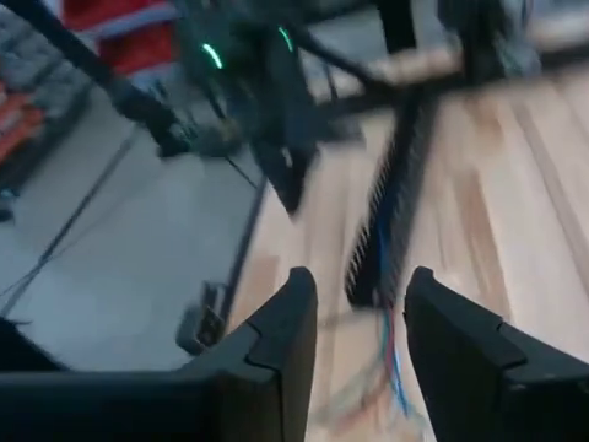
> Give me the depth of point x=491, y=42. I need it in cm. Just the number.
56.1
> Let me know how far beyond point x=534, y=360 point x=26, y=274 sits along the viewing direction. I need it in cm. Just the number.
213.8
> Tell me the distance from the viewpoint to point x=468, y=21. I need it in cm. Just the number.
53.6
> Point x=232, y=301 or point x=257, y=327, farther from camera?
point x=232, y=301
